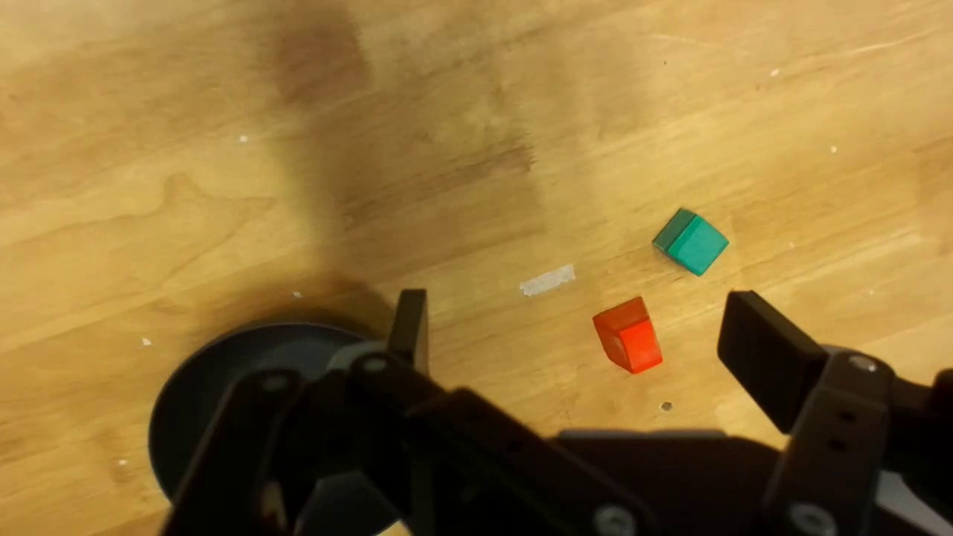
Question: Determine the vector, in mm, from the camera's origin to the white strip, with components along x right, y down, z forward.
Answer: (49, 8, 388)

